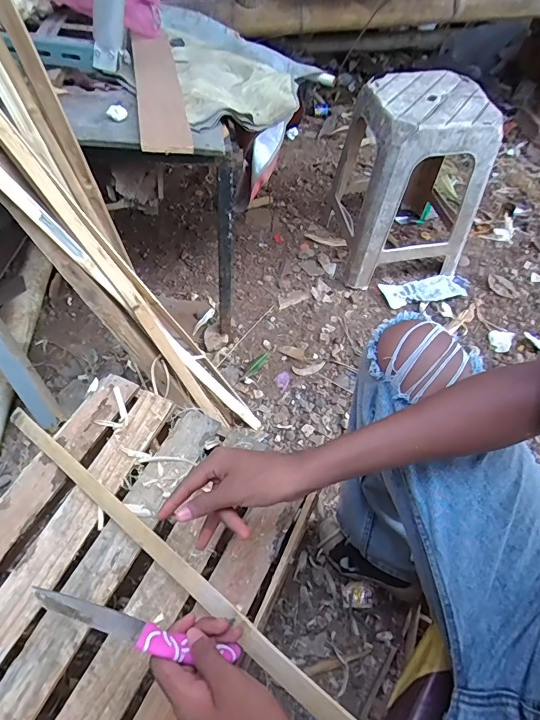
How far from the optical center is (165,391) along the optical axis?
842mm

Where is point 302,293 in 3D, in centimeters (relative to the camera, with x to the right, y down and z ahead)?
(9.7, -19.8, 124.1)

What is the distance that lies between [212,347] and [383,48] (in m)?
1.910

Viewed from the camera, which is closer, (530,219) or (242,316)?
(242,316)

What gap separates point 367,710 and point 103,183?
1.040 meters

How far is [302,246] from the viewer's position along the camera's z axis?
52.71 inches

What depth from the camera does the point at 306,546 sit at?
2.763 ft

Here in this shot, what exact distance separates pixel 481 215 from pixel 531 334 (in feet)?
1.733

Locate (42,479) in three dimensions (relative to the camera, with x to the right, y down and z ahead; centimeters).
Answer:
(-31.5, 16.5, 57.7)

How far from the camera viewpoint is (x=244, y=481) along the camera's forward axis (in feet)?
1.271

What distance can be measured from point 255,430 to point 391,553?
16.58 inches

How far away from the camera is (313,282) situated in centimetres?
126.1

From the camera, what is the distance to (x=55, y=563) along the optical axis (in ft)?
1.709

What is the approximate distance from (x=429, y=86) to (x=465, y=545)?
41.76 inches

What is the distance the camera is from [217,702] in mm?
297

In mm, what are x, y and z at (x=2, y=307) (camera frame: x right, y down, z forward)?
(-683, -134, 1067)

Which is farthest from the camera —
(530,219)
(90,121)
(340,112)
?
(340,112)

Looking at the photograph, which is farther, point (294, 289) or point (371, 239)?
point (294, 289)

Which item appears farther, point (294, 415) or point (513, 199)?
point (513, 199)

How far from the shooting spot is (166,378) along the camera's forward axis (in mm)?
836

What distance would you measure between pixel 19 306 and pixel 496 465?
1107mm

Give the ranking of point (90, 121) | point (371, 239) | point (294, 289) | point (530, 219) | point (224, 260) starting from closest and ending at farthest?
1. point (90, 121)
2. point (224, 260)
3. point (371, 239)
4. point (294, 289)
5. point (530, 219)

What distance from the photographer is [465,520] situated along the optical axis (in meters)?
0.452
